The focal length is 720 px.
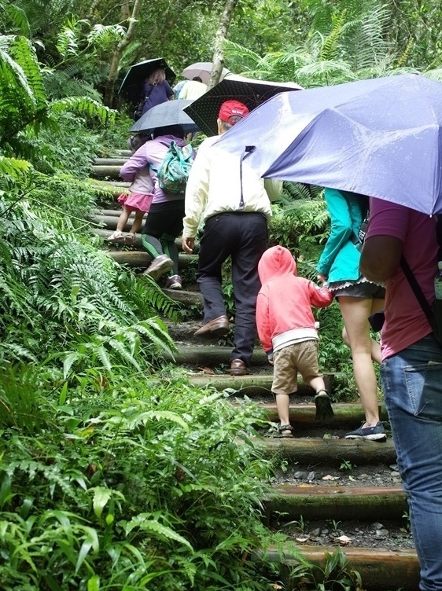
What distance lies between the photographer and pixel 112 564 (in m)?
2.56

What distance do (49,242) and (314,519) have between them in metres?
2.59

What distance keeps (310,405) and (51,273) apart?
2.02 meters

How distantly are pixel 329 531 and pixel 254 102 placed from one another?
392cm

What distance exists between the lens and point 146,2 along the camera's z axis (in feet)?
45.0

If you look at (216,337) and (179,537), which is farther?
(216,337)

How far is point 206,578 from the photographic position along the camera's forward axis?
2.89 metres

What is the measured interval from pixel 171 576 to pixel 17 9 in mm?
3692

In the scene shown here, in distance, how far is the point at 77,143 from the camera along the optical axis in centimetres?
920

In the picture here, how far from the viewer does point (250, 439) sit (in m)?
4.04

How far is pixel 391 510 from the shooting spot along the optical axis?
4.06 m

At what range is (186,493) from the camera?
317 centimetres

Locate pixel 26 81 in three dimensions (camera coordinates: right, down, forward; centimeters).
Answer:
(-101, -111, 379)

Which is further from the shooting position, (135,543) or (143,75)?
(143,75)

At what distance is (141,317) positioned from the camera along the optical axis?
17.9 ft

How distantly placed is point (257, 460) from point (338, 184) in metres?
1.58

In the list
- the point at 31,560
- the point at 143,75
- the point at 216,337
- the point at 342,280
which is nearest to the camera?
the point at 31,560

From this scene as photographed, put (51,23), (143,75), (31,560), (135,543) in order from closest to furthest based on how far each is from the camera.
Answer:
1. (31,560)
2. (135,543)
3. (143,75)
4. (51,23)

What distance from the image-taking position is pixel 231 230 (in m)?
5.76

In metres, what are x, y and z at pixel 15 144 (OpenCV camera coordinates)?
(-1.19, -0.87, 4.20)

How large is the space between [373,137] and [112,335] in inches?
82.8

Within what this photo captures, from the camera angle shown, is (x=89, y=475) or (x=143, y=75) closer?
(x=89, y=475)

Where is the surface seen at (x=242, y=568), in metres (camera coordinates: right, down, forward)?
(0.10, 1.22, 3.19)
